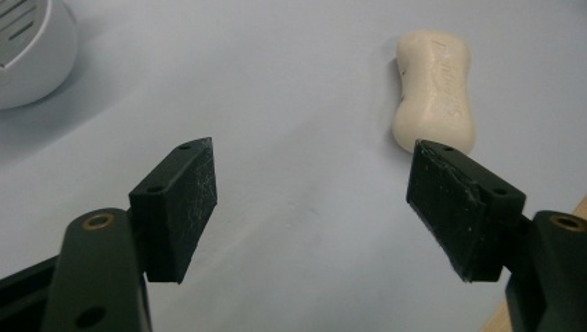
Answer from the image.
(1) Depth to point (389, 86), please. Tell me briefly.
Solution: Somewhere near 218 millimeters.
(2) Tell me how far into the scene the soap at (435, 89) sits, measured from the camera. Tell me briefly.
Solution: 183 millimeters or so.
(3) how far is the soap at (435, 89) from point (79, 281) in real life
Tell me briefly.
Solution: Roughly 192 millimeters in a straight line.
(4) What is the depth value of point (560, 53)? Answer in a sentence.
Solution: It's about 248 millimeters away.
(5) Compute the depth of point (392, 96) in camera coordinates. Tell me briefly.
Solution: 215 millimeters or so.
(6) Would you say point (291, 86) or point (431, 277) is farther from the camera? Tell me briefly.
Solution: Farther: point (291, 86)
